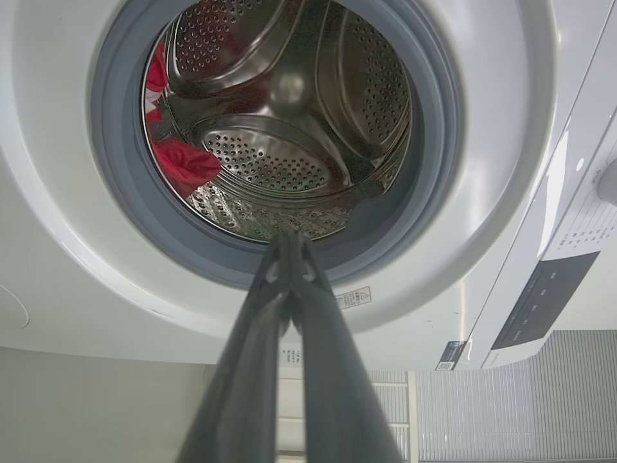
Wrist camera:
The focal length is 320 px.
The surface at [391, 323] is farther from the camera than the surface at [110, 49] by 15.0cm.
Along the camera's viewing axis, the surface at [499, 164] is 29.8cm out.
A straight line from the surface at [63, 243] to the surface at [425, 250] would be 39.8cm long.
From where the picture was taken, the surface at [425, 250] is about 35.3cm away.
